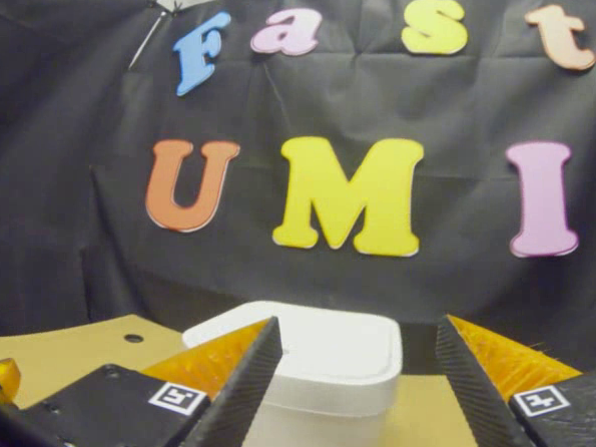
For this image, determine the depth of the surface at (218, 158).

859 millimeters

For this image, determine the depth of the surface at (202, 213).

854 millimeters

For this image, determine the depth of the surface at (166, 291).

878 millimeters

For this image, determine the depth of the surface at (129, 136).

963 millimeters

